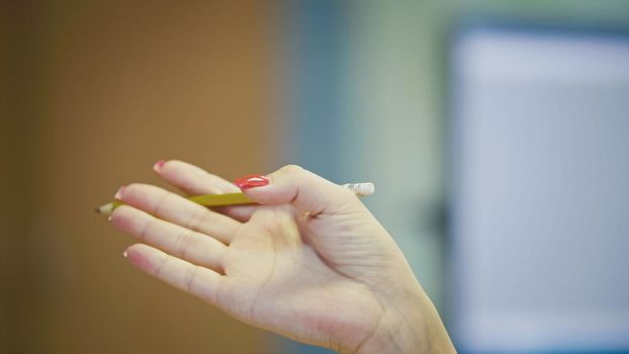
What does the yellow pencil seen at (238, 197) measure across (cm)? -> 0.6
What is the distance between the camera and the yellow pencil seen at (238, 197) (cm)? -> 55.6
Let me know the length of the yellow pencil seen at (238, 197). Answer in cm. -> 16.3
